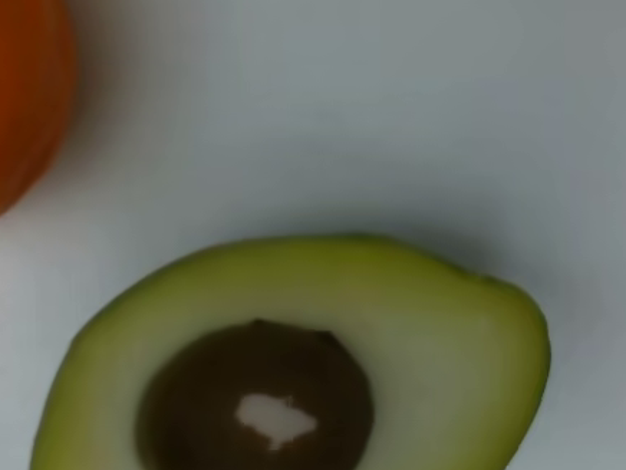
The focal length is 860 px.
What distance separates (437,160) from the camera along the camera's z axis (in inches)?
6.82

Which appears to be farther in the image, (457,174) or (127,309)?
(457,174)

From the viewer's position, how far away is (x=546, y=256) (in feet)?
0.581

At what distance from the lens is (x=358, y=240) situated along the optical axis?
0.502ft

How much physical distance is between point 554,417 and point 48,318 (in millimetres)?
107

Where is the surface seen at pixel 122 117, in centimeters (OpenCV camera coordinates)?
(-3.8, -2.3, 17.0)

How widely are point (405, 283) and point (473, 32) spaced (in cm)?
5.3

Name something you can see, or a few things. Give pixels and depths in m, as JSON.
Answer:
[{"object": "halved avocado", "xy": [292, 413], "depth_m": 0.140}]

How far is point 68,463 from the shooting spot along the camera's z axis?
0.471 feet

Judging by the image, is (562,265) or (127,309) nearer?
(127,309)

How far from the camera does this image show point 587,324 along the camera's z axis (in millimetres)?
180

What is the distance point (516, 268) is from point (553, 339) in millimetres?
17

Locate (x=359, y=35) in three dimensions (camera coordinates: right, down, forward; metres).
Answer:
(0.009, -0.039, 0.169)

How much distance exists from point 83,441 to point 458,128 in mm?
91

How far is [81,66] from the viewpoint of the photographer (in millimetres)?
168

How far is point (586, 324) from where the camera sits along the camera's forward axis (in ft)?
0.590

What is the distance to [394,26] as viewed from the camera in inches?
6.63
